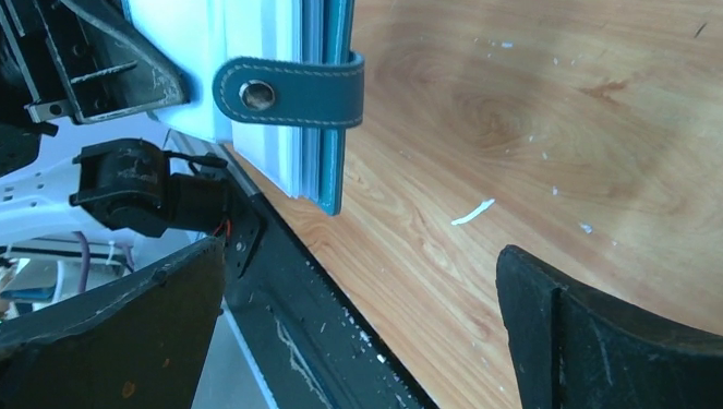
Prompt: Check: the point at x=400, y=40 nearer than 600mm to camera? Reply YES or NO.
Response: YES

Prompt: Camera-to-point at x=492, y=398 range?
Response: 256mm

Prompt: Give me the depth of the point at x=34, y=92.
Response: 253mm

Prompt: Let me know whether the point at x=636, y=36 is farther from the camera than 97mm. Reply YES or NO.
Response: YES

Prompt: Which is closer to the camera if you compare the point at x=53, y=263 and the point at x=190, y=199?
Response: the point at x=190, y=199

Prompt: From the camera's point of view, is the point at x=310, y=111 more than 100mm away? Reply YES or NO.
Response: YES

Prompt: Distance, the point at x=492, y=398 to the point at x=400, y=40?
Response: 263mm

